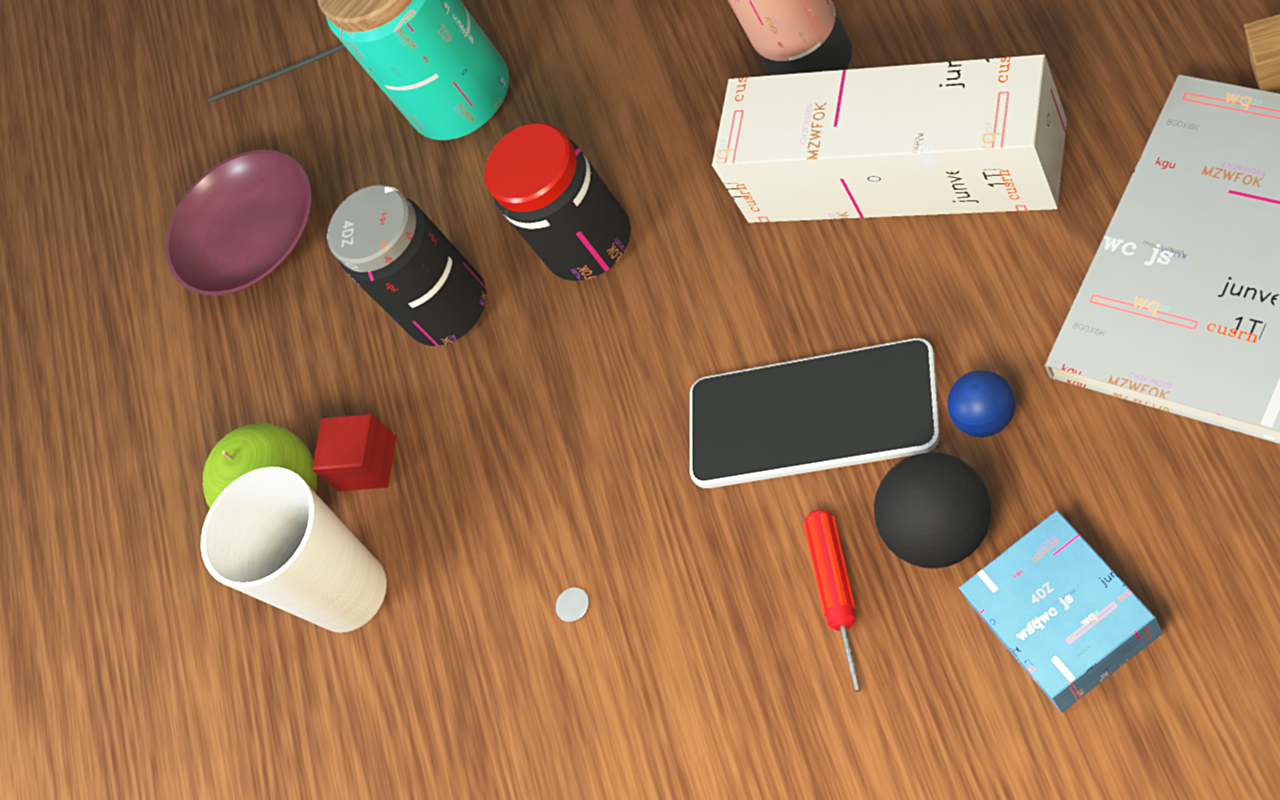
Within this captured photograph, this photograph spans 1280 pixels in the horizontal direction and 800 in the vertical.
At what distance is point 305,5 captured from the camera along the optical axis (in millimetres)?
1536

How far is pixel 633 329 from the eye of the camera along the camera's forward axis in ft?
4.170

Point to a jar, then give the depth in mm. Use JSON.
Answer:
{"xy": [557, 201], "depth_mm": 1227}

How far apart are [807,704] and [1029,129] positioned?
365 millimetres

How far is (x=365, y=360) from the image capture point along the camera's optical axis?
1347 mm

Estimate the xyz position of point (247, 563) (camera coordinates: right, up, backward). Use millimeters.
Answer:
(-250, -104, -1213)

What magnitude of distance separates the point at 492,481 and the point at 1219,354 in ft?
1.536

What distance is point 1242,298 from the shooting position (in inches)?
43.16

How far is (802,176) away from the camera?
1208 mm

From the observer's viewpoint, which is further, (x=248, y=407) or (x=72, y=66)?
(x=72, y=66)

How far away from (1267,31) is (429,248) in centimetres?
53.9

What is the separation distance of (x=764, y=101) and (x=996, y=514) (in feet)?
1.009

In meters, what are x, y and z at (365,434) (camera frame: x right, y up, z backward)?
(-0.183, -0.023, -1.268)

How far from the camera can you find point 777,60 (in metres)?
1.274

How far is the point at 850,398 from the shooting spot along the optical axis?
1.175 m

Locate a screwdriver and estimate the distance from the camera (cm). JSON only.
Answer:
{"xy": [832, 579], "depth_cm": 111.5}

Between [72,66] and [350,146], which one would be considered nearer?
[350,146]

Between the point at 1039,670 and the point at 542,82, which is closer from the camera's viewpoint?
the point at 1039,670

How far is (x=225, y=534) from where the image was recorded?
1199 mm
